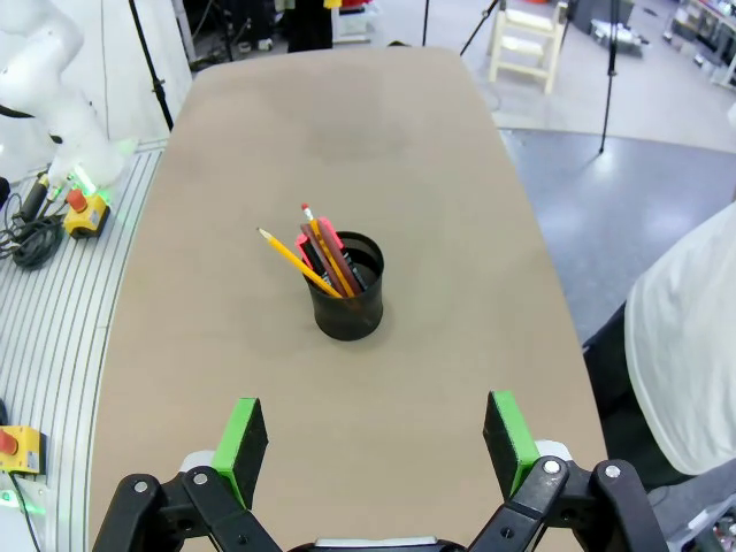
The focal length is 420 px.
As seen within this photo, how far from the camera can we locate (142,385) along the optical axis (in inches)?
17.58

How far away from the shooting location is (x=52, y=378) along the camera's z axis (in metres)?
0.586

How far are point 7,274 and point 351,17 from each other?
305.9 cm

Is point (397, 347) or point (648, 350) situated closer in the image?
point (397, 347)

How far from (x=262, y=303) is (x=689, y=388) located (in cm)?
60.4

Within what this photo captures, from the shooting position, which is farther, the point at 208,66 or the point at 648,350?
the point at 208,66

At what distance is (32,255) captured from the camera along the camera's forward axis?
2.284 ft

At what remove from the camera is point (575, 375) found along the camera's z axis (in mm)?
445

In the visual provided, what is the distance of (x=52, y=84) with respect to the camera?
56.5 cm

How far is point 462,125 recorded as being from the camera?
0.690m

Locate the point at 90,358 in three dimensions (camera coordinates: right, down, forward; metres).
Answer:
(-0.486, 0.126, 0.610)

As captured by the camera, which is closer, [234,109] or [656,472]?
[656,472]

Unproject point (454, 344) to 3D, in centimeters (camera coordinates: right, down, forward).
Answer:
(10.0, 6.7, 47.3)

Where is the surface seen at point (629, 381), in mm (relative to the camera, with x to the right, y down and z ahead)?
(464, 169, 628)

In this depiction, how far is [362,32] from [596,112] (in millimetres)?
1806

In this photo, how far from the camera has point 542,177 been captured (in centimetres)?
200.9

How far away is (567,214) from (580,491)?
2.048 m

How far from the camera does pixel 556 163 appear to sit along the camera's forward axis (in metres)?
2.073

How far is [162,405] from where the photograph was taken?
434 millimetres

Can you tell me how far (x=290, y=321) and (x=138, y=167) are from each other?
66.8 cm

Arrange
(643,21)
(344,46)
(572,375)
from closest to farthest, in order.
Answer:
(572,375), (344,46), (643,21)

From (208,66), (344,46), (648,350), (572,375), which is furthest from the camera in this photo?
(344,46)

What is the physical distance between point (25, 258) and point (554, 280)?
1.012m
